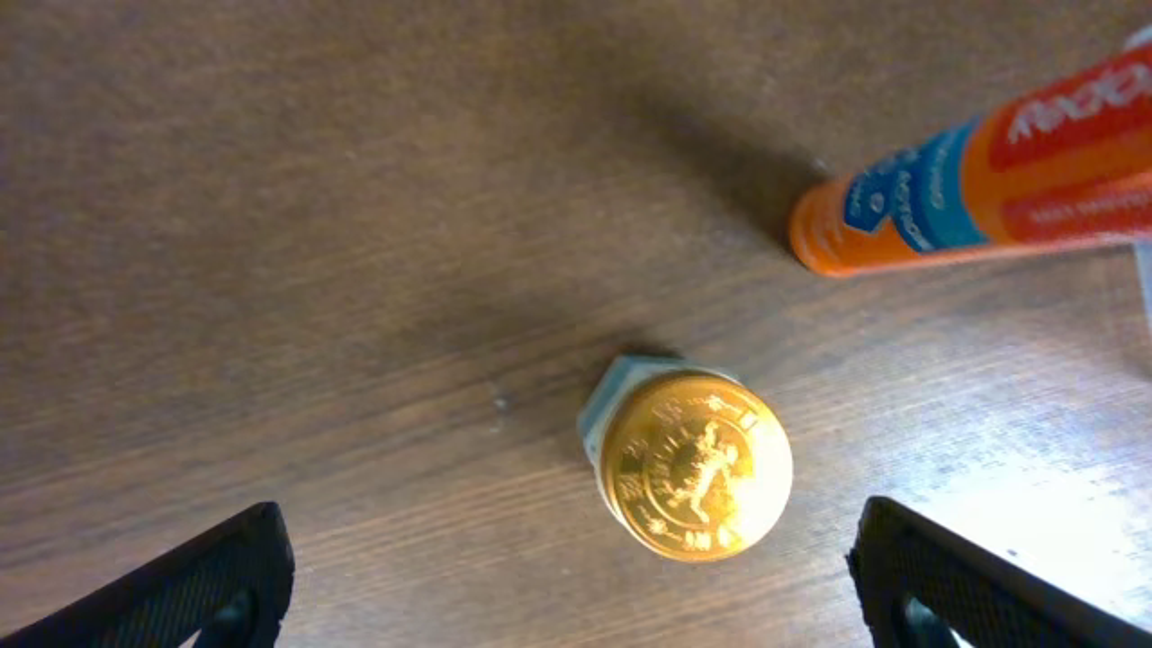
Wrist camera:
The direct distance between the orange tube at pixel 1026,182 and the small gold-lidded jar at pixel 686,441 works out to 7.2 centimeters.
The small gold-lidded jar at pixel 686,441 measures 3.7 centimeters across.
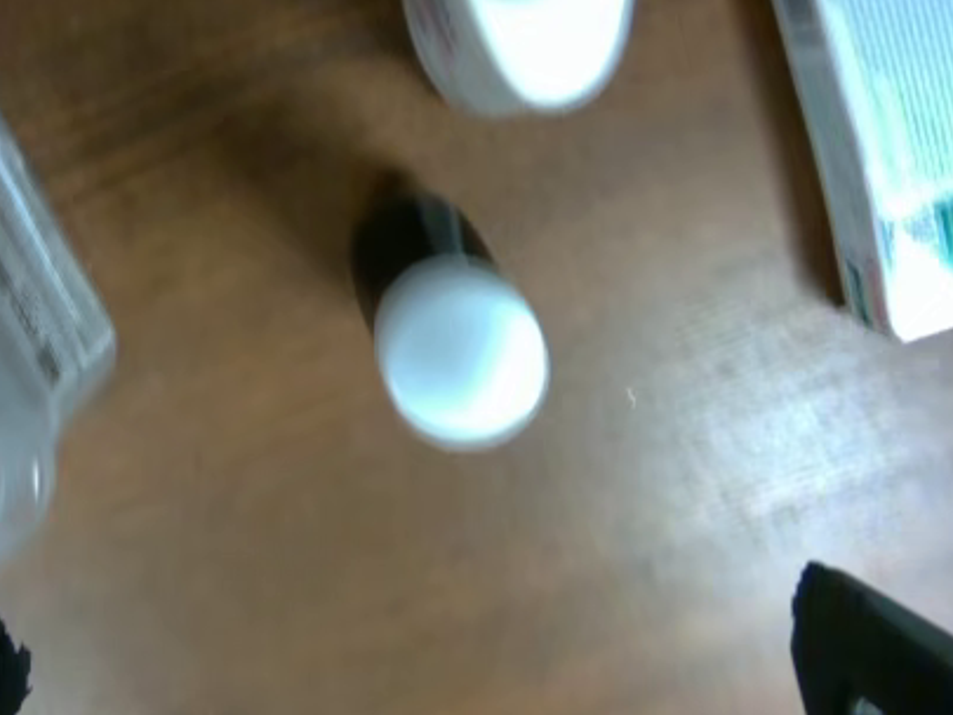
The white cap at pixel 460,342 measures 2.9 centimeters across.
